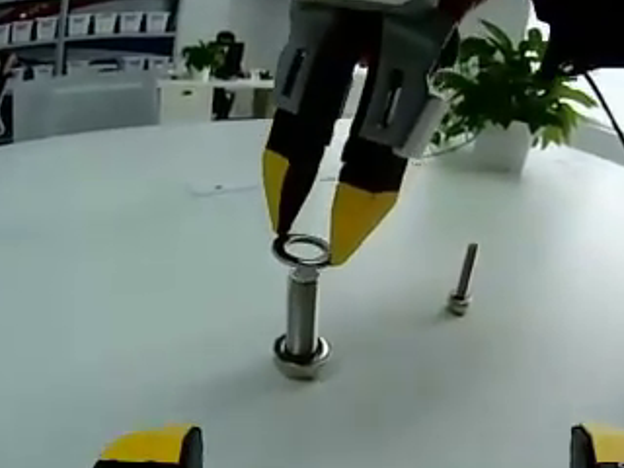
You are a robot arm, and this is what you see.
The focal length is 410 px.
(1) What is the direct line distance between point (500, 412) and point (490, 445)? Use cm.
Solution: approx. 3.1cm
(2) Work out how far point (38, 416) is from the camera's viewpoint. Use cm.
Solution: approx. 19.0cm
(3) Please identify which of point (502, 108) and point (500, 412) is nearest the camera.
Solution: point (500, 412)
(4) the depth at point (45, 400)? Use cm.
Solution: approx. 20.2cm
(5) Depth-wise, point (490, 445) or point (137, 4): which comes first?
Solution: point (490, 445)
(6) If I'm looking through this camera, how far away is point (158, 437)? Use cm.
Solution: approx. 9.8cm
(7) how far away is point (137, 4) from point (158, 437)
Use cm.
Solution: approx. 565.6cm
